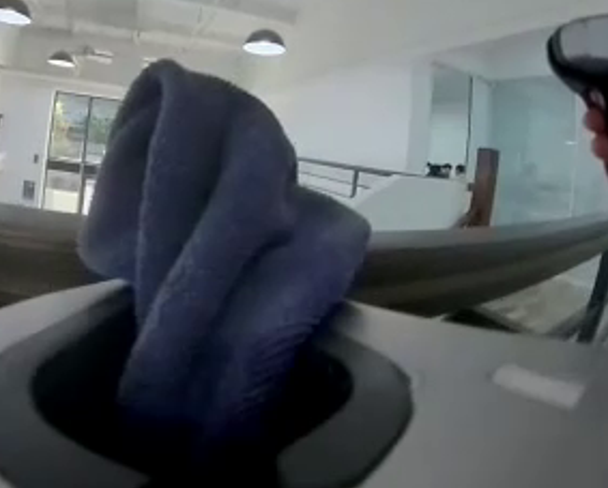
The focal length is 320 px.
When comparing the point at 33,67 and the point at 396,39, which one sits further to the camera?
the point at 33,67

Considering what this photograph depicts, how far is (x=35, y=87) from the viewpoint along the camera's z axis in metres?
4.039

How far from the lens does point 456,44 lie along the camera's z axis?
89.11 inches

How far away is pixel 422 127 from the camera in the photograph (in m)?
3.098

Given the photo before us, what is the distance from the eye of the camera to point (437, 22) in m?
2.368

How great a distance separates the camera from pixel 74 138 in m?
4.913

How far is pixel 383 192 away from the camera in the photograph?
1947mm

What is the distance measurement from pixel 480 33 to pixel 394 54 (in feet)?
2.903

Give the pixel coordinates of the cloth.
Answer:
(213, 244)

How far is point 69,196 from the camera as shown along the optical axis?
5294 millimetres

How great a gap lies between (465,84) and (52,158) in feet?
22.545

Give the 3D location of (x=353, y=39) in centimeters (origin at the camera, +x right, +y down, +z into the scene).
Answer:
(68.7, -218.7, 326.0)

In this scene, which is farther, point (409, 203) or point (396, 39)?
point (396, 39)

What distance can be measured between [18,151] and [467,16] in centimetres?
695.9

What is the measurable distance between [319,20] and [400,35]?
1533 mm

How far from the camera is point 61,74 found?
13.441 feet

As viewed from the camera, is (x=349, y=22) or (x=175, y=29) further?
(x=175, y=29)

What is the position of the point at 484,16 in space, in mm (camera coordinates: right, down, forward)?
(1464, -1497, 2027)
